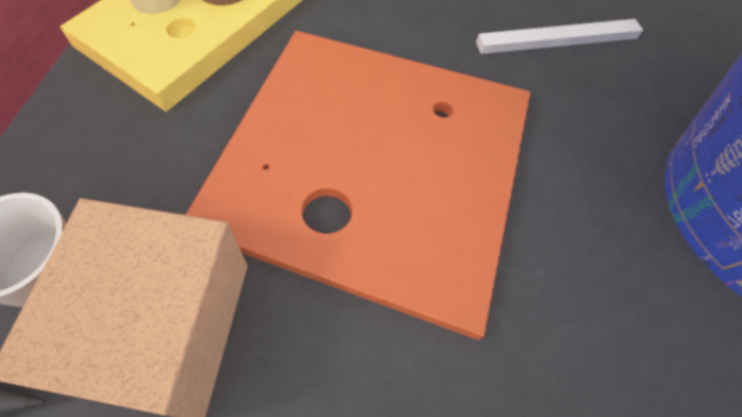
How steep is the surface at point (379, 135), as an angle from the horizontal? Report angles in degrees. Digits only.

0

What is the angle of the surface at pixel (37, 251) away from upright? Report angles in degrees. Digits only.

90

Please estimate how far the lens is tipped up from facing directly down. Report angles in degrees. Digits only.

27

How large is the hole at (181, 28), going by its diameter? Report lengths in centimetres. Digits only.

2.1

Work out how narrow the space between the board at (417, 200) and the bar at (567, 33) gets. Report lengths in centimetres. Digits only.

3.5

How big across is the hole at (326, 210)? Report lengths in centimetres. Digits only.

3.0

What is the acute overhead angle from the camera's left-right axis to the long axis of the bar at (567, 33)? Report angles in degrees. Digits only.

10

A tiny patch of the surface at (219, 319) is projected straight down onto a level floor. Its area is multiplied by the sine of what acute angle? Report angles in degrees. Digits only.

0

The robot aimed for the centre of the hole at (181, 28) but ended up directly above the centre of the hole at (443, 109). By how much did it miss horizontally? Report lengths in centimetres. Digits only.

19.7

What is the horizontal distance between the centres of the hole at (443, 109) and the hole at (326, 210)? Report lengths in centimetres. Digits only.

10.8

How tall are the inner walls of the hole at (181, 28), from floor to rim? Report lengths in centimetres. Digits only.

0.7

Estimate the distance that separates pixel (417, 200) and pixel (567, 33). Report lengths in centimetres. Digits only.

19.2

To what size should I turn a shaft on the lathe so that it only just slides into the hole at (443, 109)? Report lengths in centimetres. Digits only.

1.4

